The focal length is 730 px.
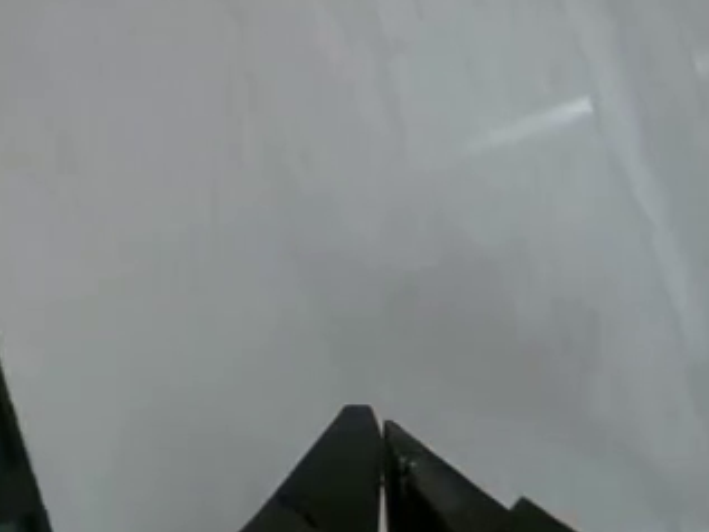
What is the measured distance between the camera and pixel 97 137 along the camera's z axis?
33.1 cm

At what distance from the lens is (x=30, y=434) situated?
335mm

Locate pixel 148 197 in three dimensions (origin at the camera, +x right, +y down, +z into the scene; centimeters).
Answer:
(-9.4, -3.1, 32.6)

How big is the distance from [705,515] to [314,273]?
18.0 centimetres

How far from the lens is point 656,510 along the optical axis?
0.286 metres

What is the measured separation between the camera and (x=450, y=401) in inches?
11.83

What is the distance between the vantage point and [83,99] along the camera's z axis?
0.332 meters

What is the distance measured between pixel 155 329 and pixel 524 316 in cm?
16.1

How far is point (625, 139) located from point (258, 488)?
0.685ft

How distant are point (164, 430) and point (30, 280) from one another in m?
0.098

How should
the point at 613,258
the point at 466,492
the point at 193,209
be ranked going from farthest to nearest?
the point at 193,209 → the point at 613,258 → the point at 466,492

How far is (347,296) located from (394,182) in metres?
0.051

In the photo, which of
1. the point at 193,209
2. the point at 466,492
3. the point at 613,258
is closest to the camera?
the point at 466,492

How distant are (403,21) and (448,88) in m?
0.034

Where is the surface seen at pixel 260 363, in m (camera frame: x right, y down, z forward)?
(-0.042, 0.043, 0.315)

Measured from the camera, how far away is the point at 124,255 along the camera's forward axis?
0.328 m

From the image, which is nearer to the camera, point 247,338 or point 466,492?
point 466,492

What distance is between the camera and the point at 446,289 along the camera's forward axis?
30.1 cm

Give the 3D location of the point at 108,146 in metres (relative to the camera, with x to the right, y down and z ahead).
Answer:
(-0.114, -0.055, 0.329)

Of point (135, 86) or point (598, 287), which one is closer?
point (598, 287)

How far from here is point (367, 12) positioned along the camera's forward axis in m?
0.309

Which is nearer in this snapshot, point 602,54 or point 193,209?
point 602,54

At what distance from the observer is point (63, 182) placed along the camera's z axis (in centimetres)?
33.4
